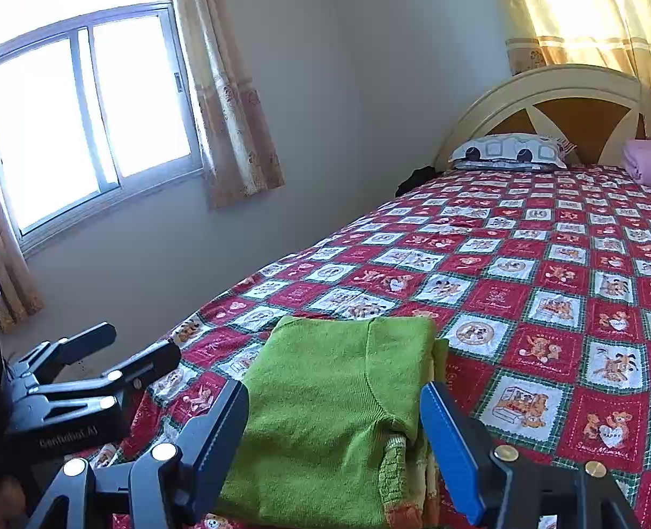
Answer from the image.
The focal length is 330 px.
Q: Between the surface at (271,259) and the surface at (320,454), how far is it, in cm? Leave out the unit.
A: 150.3
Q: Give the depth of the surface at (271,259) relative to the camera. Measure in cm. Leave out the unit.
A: 169.9
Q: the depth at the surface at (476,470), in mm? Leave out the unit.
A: 67
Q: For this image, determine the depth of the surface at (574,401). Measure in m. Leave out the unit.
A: 0.240
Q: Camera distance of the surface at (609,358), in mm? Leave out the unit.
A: 268
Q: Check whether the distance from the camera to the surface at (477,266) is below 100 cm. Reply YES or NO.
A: YES.
